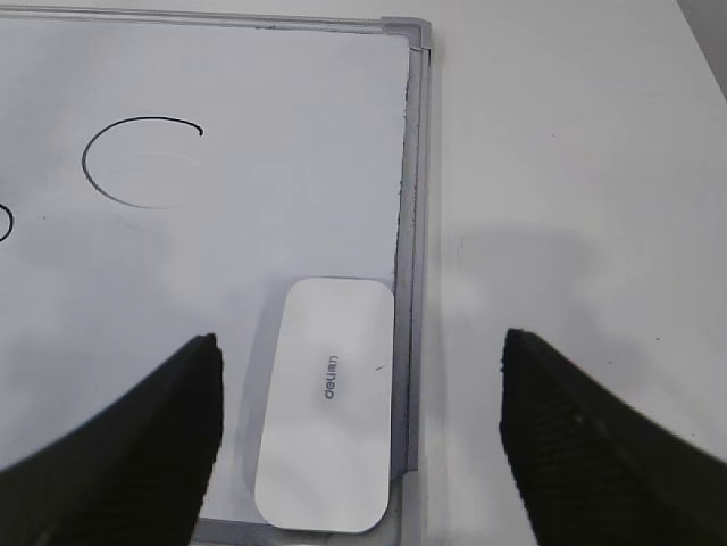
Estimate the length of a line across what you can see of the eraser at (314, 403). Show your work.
Actual size ≈ 6.1 cm
Edges: (266, 401), (390, 408)
Apparent size = √((390 − 266)² + (408 − 401)²) = 124 px
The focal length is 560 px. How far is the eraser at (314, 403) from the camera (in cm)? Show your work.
Distance = focal length × actual size ÷ apparent size = 560 × 6.1 ÷ 124 = 27.5 cm
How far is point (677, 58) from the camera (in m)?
0.50
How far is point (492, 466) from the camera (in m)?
0.29
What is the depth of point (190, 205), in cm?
39.3
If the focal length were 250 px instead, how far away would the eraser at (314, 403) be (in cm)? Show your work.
Distance = focal length × actual size ÷ apparent size = 250 × 6.1 ÷ 124 = 12.3 cm
